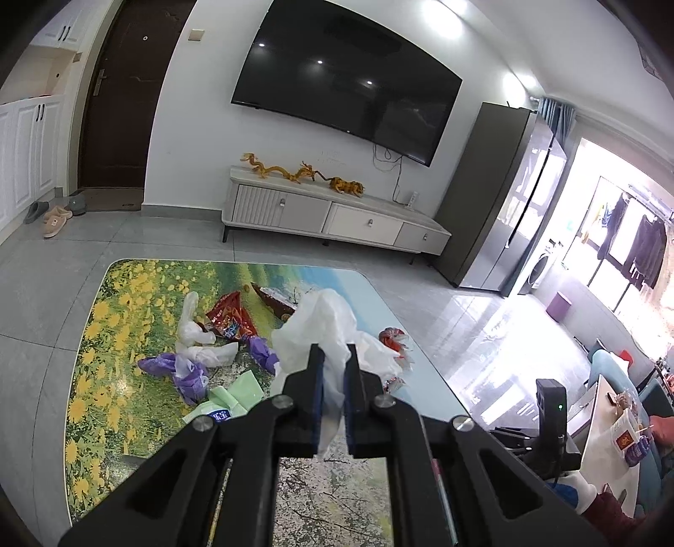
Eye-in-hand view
Operator: Estimate the depth separation of point x=413, y=133 relative to point x=182, y=476.
Robot: 1.61 m
Operator: Estimate the depth separation of point x=391, y=68 relative to point x=139, y=434.
Robot: 1.10 m
Operator: Estimate the depth separation of point x=306, y=165 relative to point x=123, y=280.
Robot: 1.17 m
Operator: How far does the camera sit from point x=325, y=234?
Robot: 1.70 m
Operator: How much distance lies between point x=306, y=165 and point x=413, y=133, point to point?
Robot: 0.88 m
